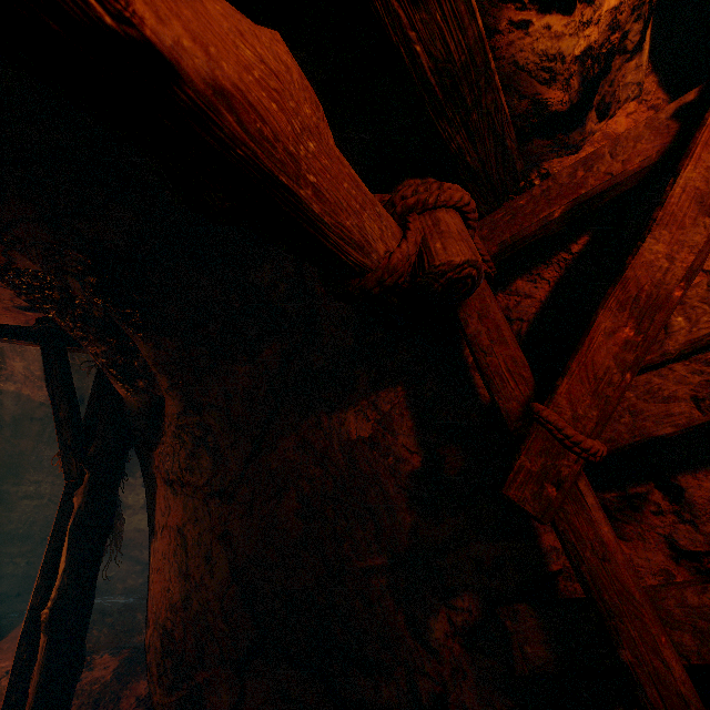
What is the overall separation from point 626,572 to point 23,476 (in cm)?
943

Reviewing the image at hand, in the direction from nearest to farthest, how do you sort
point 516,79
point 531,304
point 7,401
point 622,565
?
point 622,565 < point 516,79 < point 531,304 < point 7,401

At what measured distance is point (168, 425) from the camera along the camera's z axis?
11.6 ft

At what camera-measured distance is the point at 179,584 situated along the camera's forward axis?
9.86 feet

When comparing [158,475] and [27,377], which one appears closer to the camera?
[158,475]

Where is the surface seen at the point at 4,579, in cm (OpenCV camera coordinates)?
(-674, 433, 684)

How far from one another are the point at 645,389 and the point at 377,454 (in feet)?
4.53

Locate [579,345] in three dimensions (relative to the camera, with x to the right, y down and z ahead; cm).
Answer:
(82, -3, 130)

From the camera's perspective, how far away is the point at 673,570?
1.48 metres

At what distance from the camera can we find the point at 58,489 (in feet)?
24.2

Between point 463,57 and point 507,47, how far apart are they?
18cm

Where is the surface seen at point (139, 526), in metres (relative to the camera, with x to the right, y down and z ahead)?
(-5.24, 4.16, 8.62)

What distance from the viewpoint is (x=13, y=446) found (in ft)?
22.4

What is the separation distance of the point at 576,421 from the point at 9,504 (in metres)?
9.66

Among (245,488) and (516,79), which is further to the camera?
(245,488)

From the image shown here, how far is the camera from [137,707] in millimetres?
4273

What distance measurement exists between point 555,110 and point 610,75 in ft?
1.18

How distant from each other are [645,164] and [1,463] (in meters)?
9.94

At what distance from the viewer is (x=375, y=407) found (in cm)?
229

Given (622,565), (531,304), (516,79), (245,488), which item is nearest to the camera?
(622,565)

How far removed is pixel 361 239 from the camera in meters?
1.30

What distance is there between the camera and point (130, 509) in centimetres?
818

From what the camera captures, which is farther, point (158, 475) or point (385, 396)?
point (158, 475)
